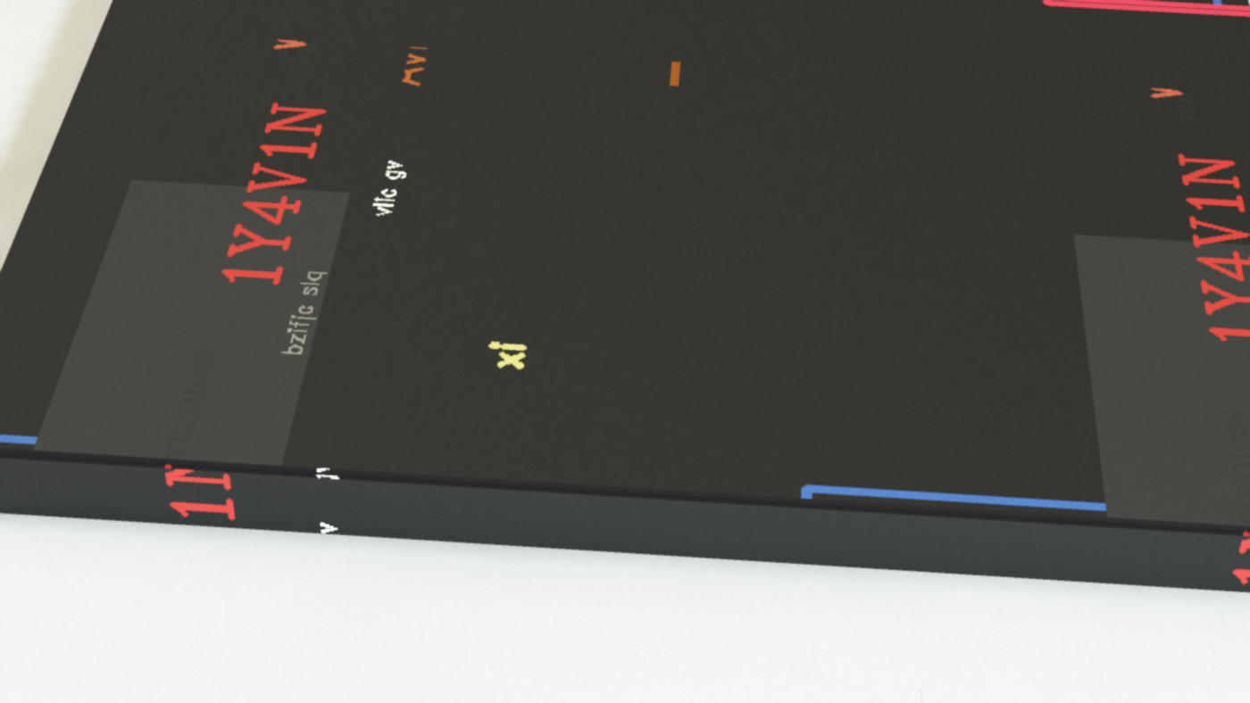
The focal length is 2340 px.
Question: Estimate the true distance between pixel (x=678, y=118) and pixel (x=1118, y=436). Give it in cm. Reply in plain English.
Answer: That's roughly 9.9 cm.

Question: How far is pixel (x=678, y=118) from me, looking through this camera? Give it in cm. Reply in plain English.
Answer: I'd estimate 39.8 cm.

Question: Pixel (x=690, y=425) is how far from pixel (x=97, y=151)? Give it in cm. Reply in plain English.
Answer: ~11.6 cm

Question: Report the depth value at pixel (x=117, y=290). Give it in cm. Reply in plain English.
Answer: Maybe 36.2 cm.

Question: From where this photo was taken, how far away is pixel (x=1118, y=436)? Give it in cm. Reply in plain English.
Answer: 34.2 cm.

